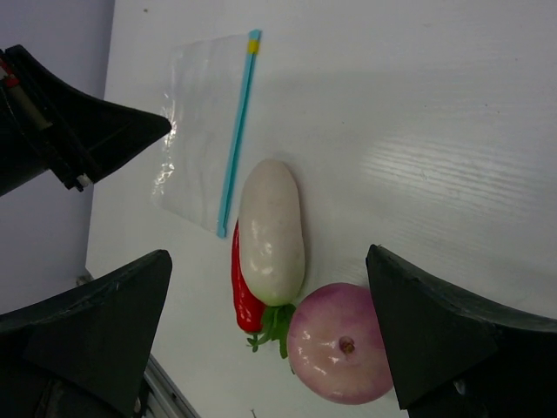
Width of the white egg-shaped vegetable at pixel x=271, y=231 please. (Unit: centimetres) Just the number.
5.4
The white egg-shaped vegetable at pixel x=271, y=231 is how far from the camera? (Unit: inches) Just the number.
11.0
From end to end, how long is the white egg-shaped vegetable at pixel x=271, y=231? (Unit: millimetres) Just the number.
128
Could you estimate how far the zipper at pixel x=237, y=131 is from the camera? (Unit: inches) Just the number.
15.0
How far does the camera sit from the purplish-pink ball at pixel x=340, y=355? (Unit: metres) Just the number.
0.213
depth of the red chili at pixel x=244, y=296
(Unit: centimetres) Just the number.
32.4
